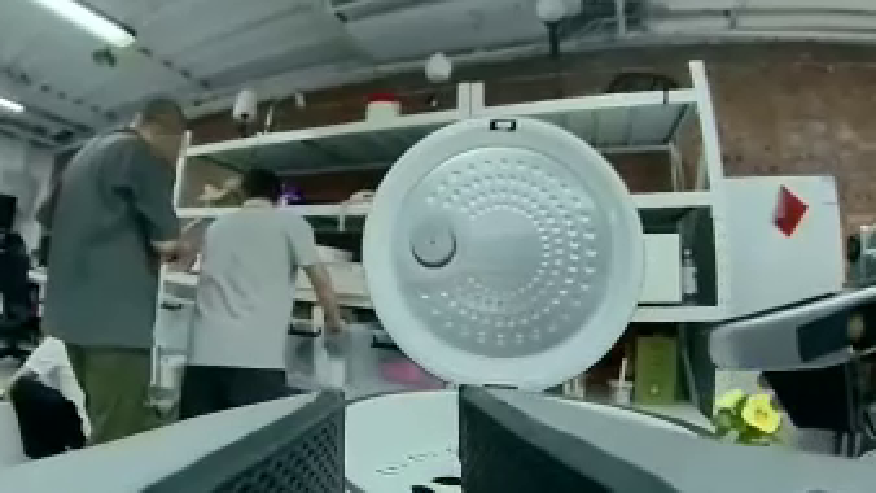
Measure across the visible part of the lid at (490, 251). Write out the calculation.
Physical span ≈ 26.7 cm
Edge pixels: (363, 245), (645, 260)
Span in pixels = √((645 - 363)² + (260 - 245)²) = 282 px
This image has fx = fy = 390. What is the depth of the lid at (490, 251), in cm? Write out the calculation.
Distance = focal length · physical span / span in pixels = 390 · 26.7 / 282 = 36.9 cm
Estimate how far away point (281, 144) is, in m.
2.142
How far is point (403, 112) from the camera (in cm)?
216.3
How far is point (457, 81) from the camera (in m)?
2.459
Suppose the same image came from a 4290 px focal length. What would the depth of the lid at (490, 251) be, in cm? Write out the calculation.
Distance = focal length · physical span / span in pixels = 4290 · 26.7 / 282 = 406.2 cm
